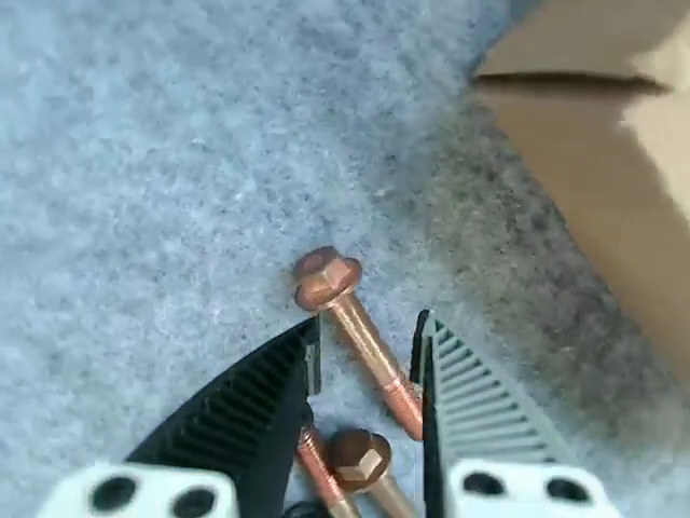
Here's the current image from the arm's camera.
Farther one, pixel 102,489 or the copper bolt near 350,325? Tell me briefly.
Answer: The copper bolt near 350,325.
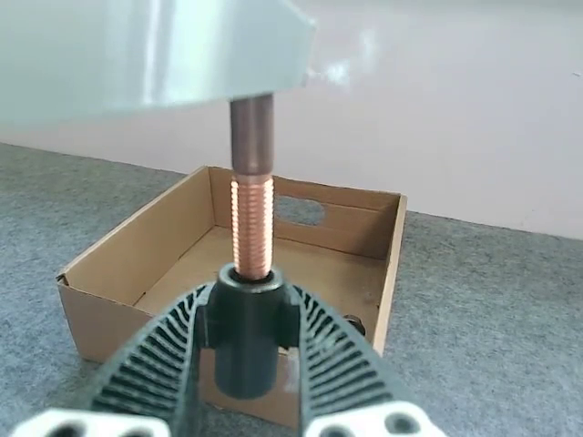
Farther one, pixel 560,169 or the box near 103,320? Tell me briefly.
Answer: Pixel 560,169.
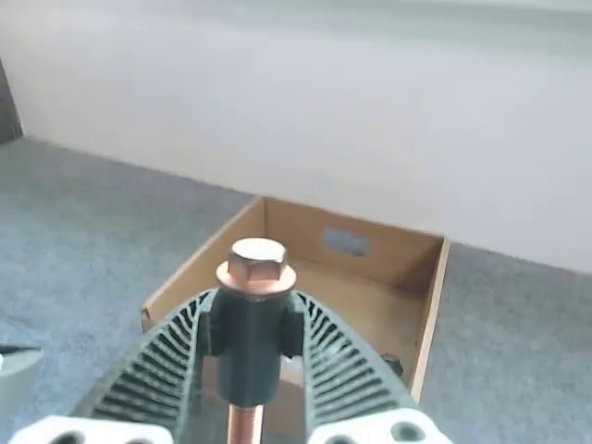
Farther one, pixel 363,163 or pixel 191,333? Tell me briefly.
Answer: Pixel 363,163.
